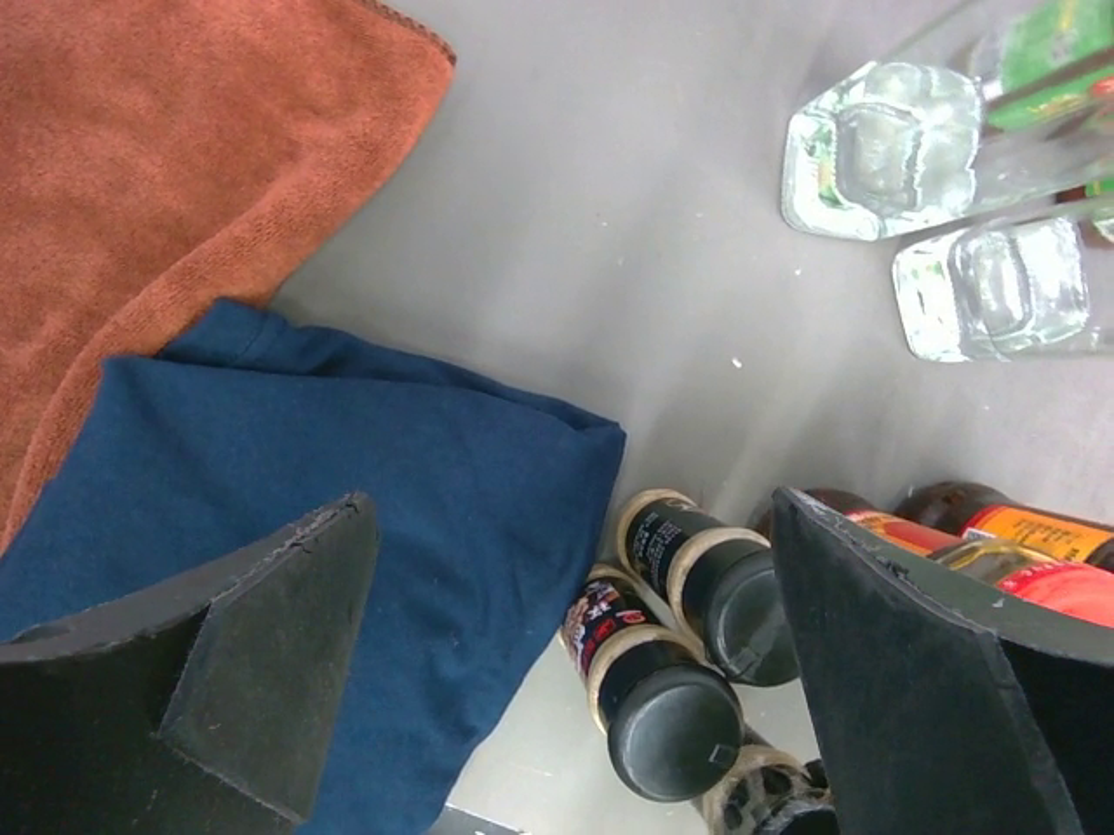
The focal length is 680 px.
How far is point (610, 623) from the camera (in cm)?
23.6
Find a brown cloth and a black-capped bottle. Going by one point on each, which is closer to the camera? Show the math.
Brown cloth: pixel (192, 140), depth ≈ 23.7 cm
Black-capped bottle: pixel (667, 712), depth ≈ 18.8 cm
Compare the depths: 18.8 < 23.7
Closer to the camera: black-capped bottle
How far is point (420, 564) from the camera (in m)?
0.241
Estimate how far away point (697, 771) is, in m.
0.193
